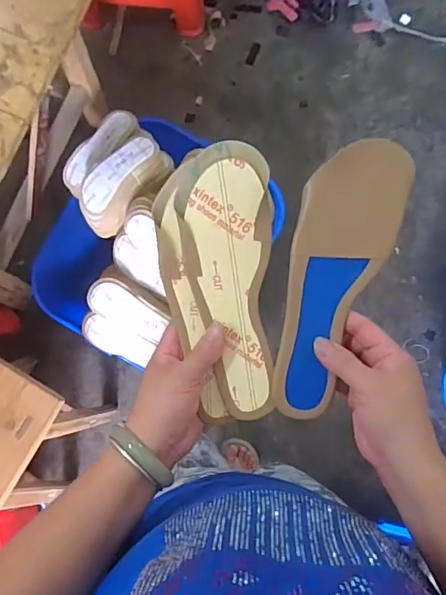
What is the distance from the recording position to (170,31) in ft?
5.106

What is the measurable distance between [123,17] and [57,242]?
78.6cm

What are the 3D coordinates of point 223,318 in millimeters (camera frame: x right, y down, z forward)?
(-1, 21, 412)

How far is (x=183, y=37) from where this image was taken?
1.562 meters

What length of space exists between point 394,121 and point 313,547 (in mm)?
1520

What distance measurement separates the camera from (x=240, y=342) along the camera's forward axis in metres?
0.414

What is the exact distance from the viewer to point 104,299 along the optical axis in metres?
1.138

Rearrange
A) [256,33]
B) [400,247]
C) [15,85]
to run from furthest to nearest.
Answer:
[256,33] > [400,247] > [15,85]

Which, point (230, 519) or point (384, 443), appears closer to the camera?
point (230, 519)

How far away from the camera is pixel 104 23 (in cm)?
156.8

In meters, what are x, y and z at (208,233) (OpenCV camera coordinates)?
(-0.013, -0.051, 0.404)

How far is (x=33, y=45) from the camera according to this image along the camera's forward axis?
777 mm

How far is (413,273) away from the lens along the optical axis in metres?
1.468

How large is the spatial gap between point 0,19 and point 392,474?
0.862 metres

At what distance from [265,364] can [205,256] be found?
0.108 metres

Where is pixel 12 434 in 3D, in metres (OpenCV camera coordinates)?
(-0.425, 0.279, 0.902)

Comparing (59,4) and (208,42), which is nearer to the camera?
(59,4)

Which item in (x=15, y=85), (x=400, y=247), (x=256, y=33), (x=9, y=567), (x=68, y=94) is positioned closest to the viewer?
(x=9, y=567)

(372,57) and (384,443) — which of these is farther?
(372,57)

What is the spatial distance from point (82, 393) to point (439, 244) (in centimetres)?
115.5

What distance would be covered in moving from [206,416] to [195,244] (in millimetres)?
154

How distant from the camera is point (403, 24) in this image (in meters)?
1.624

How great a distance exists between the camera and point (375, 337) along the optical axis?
1.273ft
